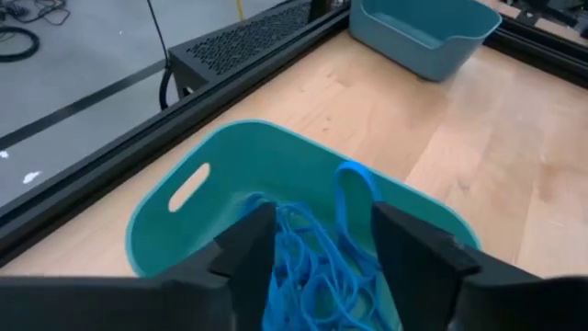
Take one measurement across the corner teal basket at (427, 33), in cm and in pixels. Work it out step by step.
True size ≈ 12.8 cm
Opposite edges: (360, 40), (482, 40)
Size in the image = 482 − 360 = 122 px
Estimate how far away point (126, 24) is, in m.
1.870
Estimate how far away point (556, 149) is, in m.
0.290
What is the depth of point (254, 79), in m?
0.275
